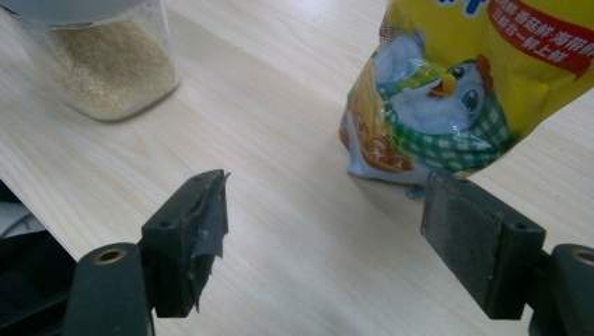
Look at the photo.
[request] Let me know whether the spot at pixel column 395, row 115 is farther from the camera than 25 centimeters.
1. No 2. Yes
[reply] 1. No
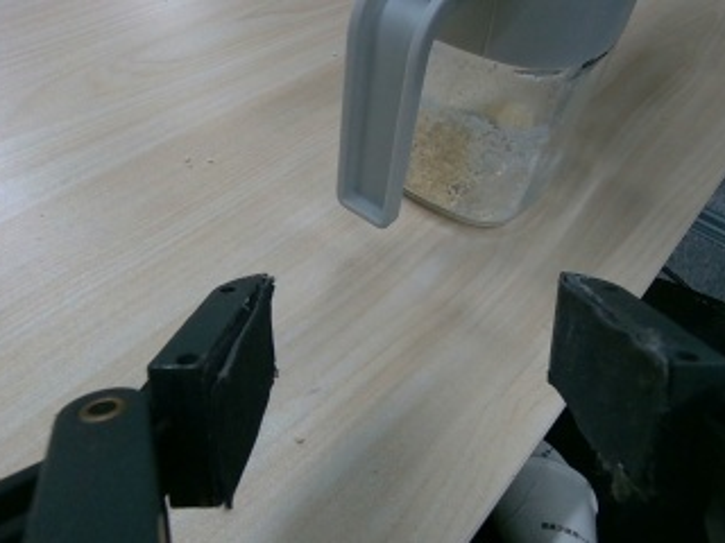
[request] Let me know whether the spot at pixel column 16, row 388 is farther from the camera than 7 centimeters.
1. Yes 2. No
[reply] 1. Yes
